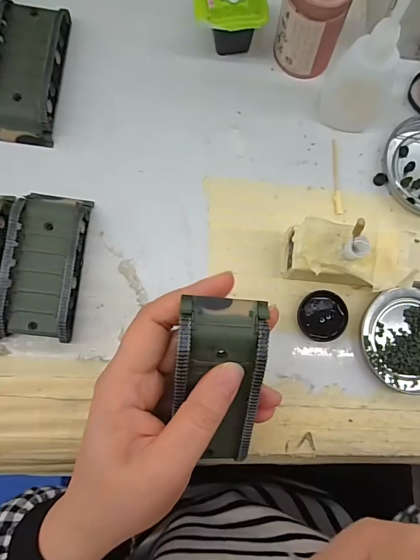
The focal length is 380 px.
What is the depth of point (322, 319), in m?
0.273
